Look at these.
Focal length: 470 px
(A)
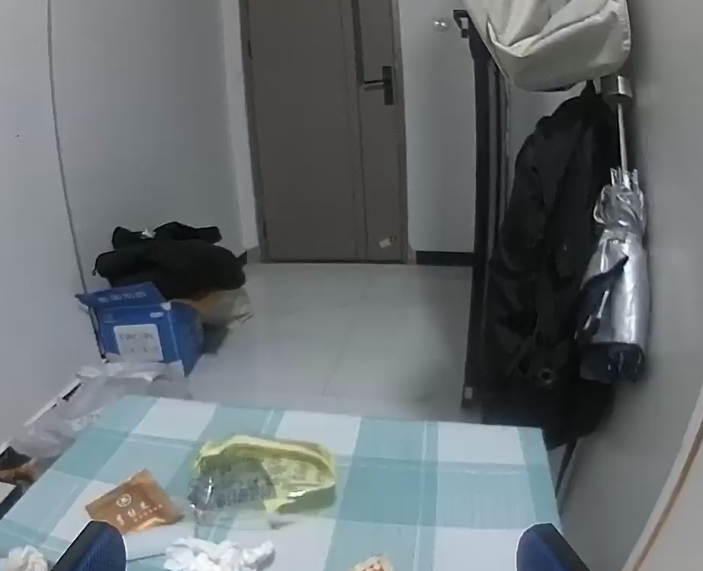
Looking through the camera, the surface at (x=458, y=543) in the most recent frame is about 10.9 inches away.
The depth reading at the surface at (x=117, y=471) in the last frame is 13.8 inches.
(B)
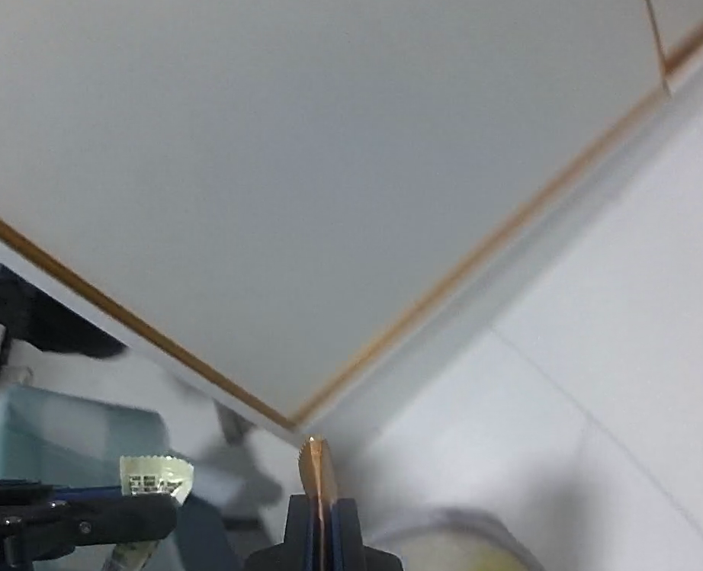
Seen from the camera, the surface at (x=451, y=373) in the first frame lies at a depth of 54.1 inches.
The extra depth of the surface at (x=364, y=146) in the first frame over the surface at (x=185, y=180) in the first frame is 17.6 inches.
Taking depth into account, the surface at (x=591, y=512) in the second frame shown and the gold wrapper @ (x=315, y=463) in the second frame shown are 17.3 inches apart.
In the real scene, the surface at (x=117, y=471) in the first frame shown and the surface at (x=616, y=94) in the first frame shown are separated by 25.2 inches, point to point.
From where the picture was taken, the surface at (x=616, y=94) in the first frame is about 17.4 inches away.
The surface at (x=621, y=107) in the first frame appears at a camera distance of 17.7 inches.
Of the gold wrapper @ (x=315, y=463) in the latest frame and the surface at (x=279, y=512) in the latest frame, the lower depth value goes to the gold wrapper @ (x=315, y=463) in the latest frame.
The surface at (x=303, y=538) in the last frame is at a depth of 3.6 inches.
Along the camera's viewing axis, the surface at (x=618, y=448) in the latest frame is 17.2 inches out.
